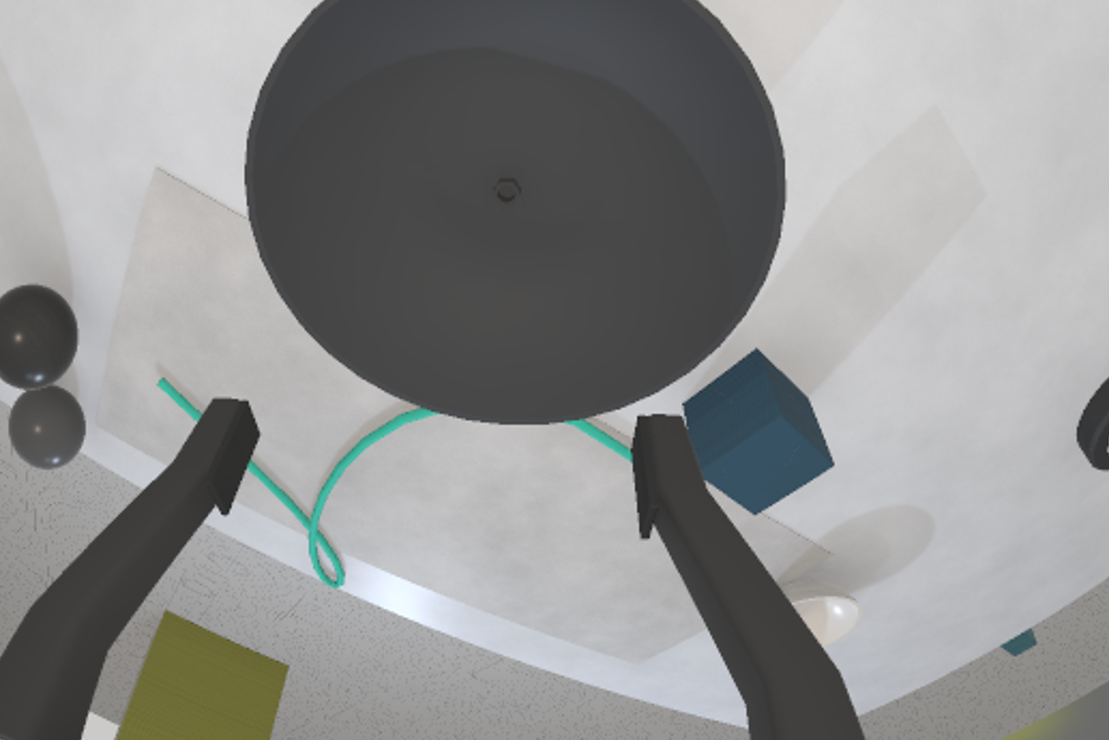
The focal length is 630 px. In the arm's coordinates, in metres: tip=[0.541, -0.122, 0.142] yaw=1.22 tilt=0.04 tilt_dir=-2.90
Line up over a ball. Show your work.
Ball: pixel (31, 337)
Where the gripper would land: (499, 163)
Offset right in the picture ≈ -0.232 m
Offset up in the picture ≈ -0.061 m
Picture right, in the arm's axes = (cos(yaw), sin(yaw)) = (cos(1.22), sin(1.22)) = (0.344, 0.939)
Picture up, in the arm's axes = (-sin(yaw), cos(yaw)) = (-0.939, 0.344)
Move = offset right * picture right + offset up * picture up = -0.232 * (0.344, 0.939) + (-0.061) * (-0.939, 0.344) = (-0.023, -0.239) m
Goal = tip + move = (0.541, -0.122) + (-0.023, -0.239) = (0.518, -0.361) m
Distance to move = sqrt((-0.023)^2 + (-0.239)^2) = 0.240 m
Lined up to begin with (within 0.02 m)? 0.240 >= 0.02, so no
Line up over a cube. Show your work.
Cube: pixel (756, 434)
Where the gripper would land: (499, 163)
Offset right in the picture ≈ 0.113 m
Offset up in the picture ≈ -0.095 m
Picture right, in the arm's axes = (cos(yaw), sin(yaw)) = (cos(1.22), sin(1.22)) = (0.344, 0.939)
Picture up, in the arm's axes = (-sin(yaw), cos(yaw)) = (-0.939, 0.344)
Move = offset right * picture right + offset up * picture up = 0.113 * (0.344, 0.939) + (-0.095) * (-0.939, 0.344) = (0.128, 0.073) m
Goal = tip + move = (0.541, -0.122) + (0.128, 0.073) = (0.669, -0.049) m
Distance to move = sqrt(0.128^2 + 0.073^2) = 0.147 m
Lined up to begin with (within 0.02 m)? 0.147 >= 0.02, so no
